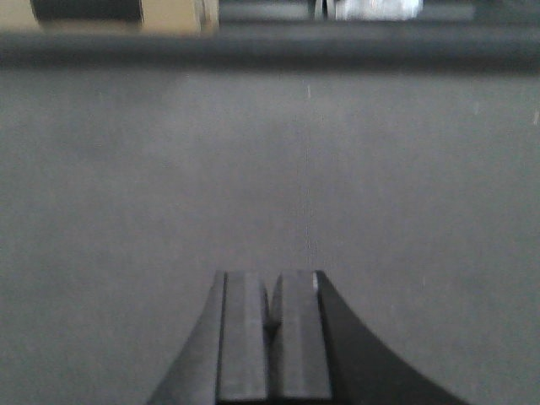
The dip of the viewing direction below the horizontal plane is 40°.
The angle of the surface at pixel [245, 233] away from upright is 90°.
